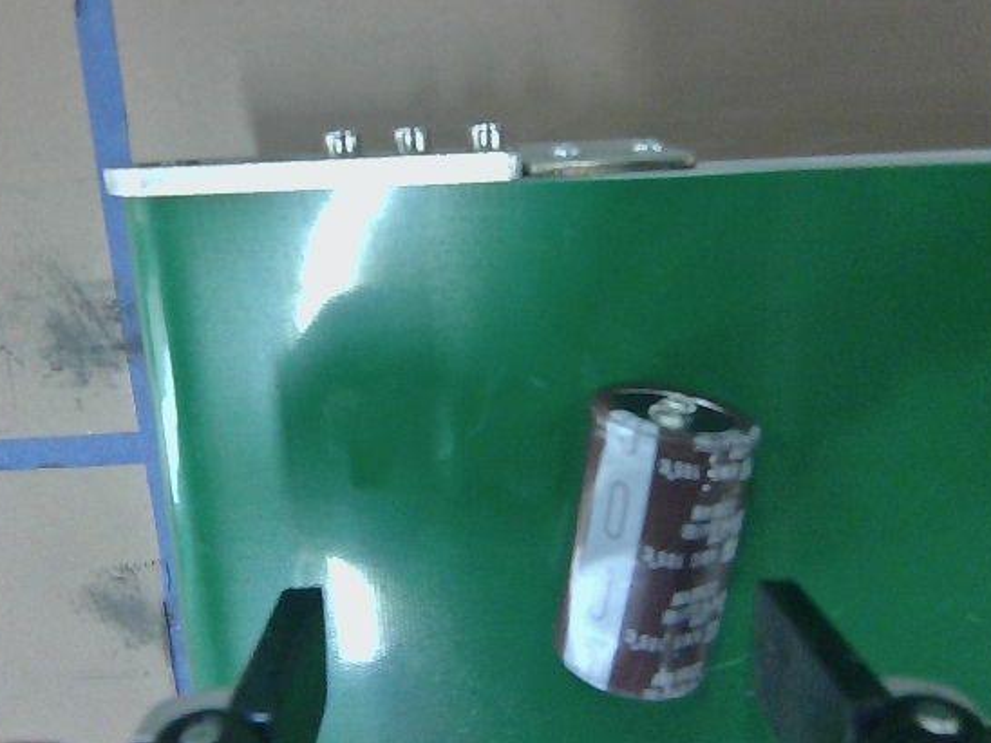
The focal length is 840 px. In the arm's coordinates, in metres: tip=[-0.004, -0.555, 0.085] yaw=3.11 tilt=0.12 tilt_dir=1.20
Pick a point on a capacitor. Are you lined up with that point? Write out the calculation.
Capacitor: at (668, 465)
Going straight down, the gripper lands at: (531, 556)
Error right in the picture ≈ 0.026 m
Error up in the picture ≈ 0.027 m
Picture right, in the arm's axes = (cos(yaw), sin(yaw)) = (cos(3.11), sin(3.11)) = (-1.000, 0.032)
Picture up, in the arm's axes = (-sin(yaw), cos(yaw)) = (-0.032, -1.000)
Move = error right · picture right + error up · picture up = 0.026 · (-1.000, 0.032) + 0.027 · (-0.032, -1.000) = (-0.027, -0.026) m
New position = tip + move = (-0.004, -0.555) + (-0.027, -0.026) = (-0.031, -0.581) m
Distance to move = √((-0.027)² + (-0.026)²) = 0.037 m
Lined up (within 0.02 m)? 0.037 ≥ 0.02, so no
